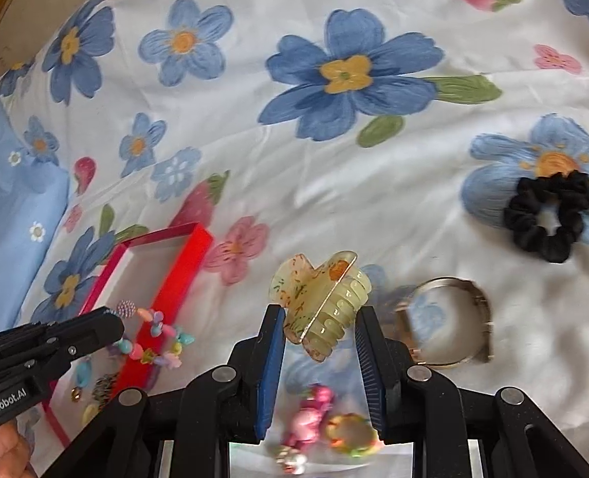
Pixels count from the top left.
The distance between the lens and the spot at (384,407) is 6.6 cm.
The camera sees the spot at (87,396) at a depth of 28.3 cm.
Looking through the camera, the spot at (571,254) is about 14.2 cm away.
